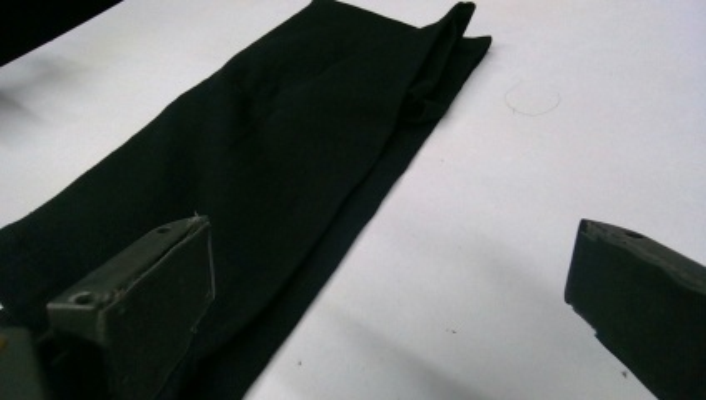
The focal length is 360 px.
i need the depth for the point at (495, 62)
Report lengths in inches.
10.3 in

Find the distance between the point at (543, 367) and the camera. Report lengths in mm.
136 mm

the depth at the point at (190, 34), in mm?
416 mm

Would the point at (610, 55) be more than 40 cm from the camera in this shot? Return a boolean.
false

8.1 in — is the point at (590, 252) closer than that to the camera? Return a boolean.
true

